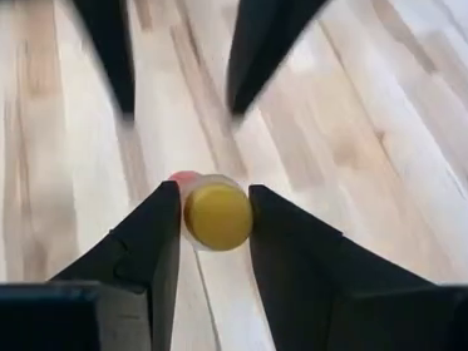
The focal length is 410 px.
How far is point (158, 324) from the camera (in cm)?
6.9
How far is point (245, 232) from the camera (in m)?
0.096
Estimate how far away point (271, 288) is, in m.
0.085
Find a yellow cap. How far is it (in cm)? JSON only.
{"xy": [218, 218], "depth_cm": 9.5}
